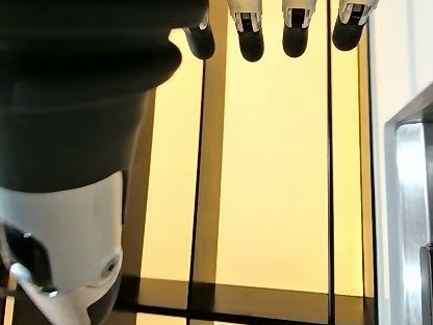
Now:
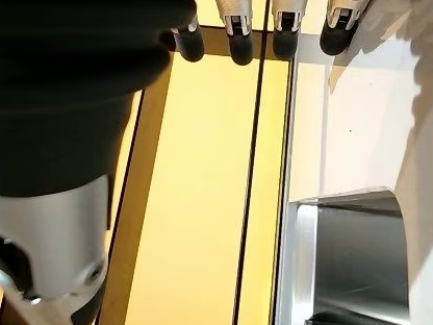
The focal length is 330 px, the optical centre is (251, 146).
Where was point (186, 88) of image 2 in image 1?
hidden
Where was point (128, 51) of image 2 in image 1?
on the gripper
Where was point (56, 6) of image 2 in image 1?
on the gripper
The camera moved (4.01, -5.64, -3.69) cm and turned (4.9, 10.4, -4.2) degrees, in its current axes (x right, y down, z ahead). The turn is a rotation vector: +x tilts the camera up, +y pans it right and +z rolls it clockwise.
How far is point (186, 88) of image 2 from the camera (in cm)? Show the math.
In image 1: hidden, so can't triangulate
Depth ≈ 64.6 cm
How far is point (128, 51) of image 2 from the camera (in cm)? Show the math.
In image 1: it moves with the camera, so can't triangulate
Depth ≈ 5.4 cm
